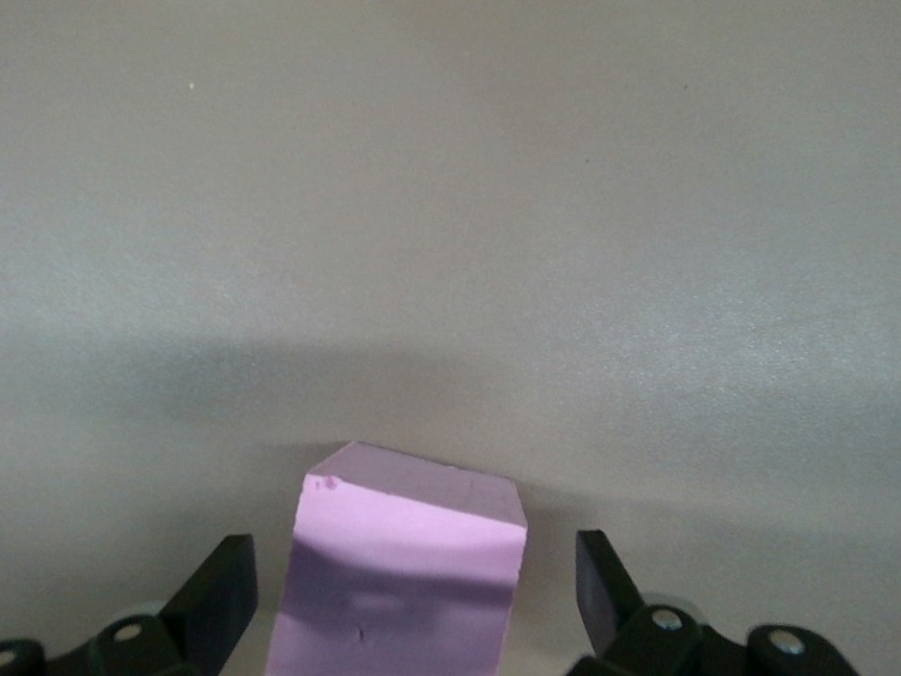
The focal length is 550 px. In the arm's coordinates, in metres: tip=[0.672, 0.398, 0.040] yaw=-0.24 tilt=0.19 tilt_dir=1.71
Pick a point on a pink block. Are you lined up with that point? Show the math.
Pink block: at (401, 579)
Going straight down, the gripper lands at: (417, 538)
Offset right in the image ≈ -0.003 m
Offset up in the image ≈ -0.006 m
Image right, in the arm's axes = (cos(yaw), sin(yaw)) = (cos(-0.24), sin(-0.24)) = (0.971, -0.238)
Image up, in the arm's axes = (-sin(yaw), cos(yaw)) = (0.238, 0.971)
Move = offset right × image right + offset up × image up = -0.003 × (0.971, -0.238) + (-0.006) × (0.238, 0.971) = (-0.004, -0.005) m
New position = tip + move = (0.672, 0.398) + (-0.004, -0.005) = (0.668, 0.393) m
Distance to move = √((-0.004)² + (-0.005)²) = 0.006 m
Lined up (within 0.02 m)? 0.006 < 0.02, so yes
